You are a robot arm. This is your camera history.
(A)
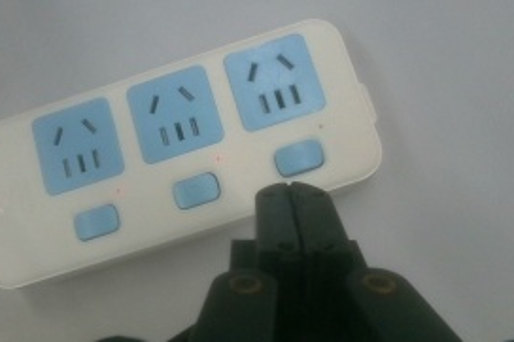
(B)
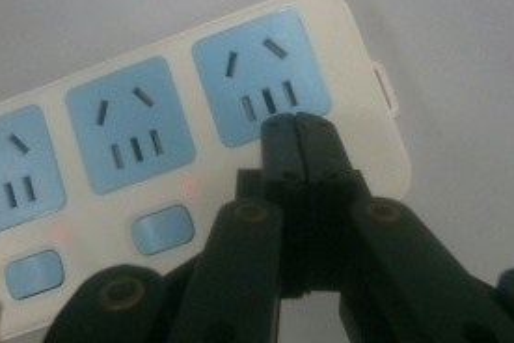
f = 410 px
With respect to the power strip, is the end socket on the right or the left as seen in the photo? right
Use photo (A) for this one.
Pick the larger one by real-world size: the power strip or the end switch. the power strip
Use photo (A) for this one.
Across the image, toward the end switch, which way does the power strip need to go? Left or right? right
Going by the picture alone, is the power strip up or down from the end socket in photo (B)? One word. down
